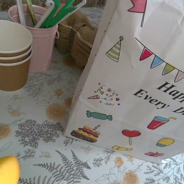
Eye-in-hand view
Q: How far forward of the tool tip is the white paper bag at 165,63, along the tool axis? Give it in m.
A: ~0.097 m
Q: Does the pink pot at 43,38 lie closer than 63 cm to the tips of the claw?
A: Yes
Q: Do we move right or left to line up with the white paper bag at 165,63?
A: Right
